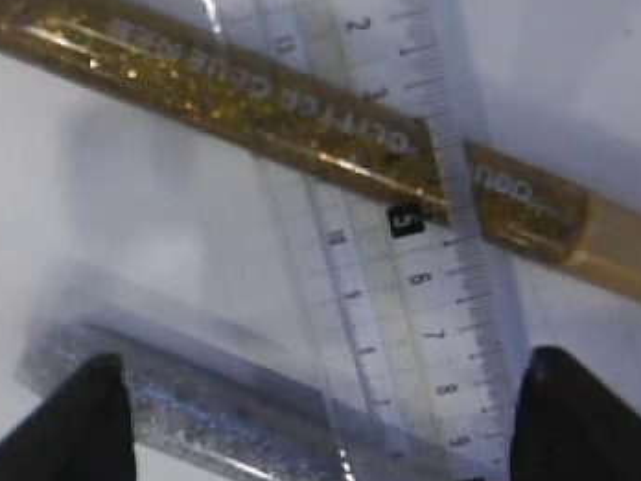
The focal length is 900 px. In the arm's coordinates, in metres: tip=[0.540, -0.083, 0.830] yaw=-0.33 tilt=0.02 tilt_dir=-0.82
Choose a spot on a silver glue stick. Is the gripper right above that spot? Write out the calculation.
Silver glue stick: pixel (236, 424)
Going straight down, the gripper lands at: (314, 250)
Error right in the image ≈ -0.014 m
Error up in the image ≈ -0.028 m
Image right, in the arm's axes = (cos(yaw), sin(yaw)) = (cos(-0.33), sin(-0.33)) = (0.946, -0.324)
Image up, in the arm's axes = (-sin(yaw), cos(yaw)) = (0.324, 0.946)
Move = error right × image right + error up × image up = -0.014 × (0.946, -0.324) + (-0.028) × (0.324, 0.946) = (-0.022, -0.022) m
New position = tip + move = (0.540, -0.083) + (-0.022, -0.022) = (0.518, -0.105) m
Length of the move = √((-0.022)² + (-0.022)²) = 0.031 m
Lined up (within 0.02 m)? 0.031 ≥ 0.02, so no
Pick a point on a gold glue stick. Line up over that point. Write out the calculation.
Gold glue stick: pixel (291, 131)
Going straight down, the gripper lands at: (314, 250)
Error right in the image ≈ -0.004 m
Error up in the image ≈ 0.025 m
Image right, in the arm's axes = (cos(yaw), sin(yaw)) = (cos(-0.33), sin(-0.33)) = (0.946, -0.324)
Image up, in the arm's axes = (-sin(yaw), cos(yaw)) = (0.324, 0.946)
Move = error right × image right + error up × image up = -0.004 × (0.946, -0.324) + 0.025 × (0.324, 0.946) = (0.004, 0.025) m
New position = tip + move = (0.540, -0.083) + (0.004, 0.025) = (0.544, -0.058) m
Length of the move = √(0.004² + 0.025²) = 0.025 m
Lined up already (within 0.02 m)? 0.025 ≥ 0.02, so no
